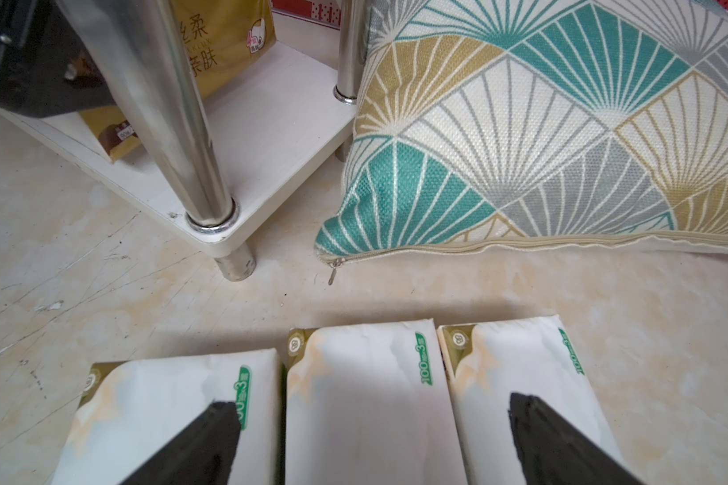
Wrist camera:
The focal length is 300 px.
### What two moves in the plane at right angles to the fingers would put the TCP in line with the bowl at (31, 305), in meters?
I'd need a view that shows the bowl, and this one doesn't.

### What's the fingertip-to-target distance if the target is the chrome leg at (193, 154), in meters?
That's about 0.137 m.

